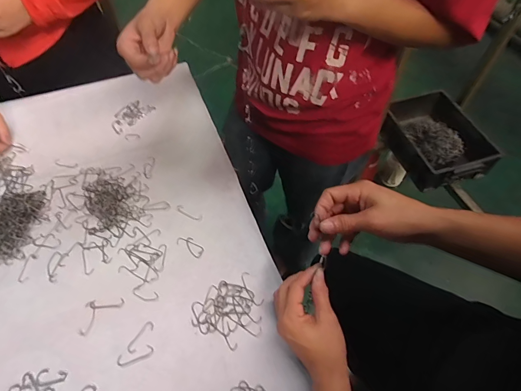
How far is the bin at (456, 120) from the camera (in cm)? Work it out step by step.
Endpoints: (399, 100), (471, 178)
Real size ≈ 36.5 cm
Size in pixels = √((471 − 399)² + (178 − 100)²) = 106 px
Focal length ≈ 330 px
Distance = focal length × real size ÷ size in pixels = 330 × 36.5 ÷ 106 = 113.6 cm
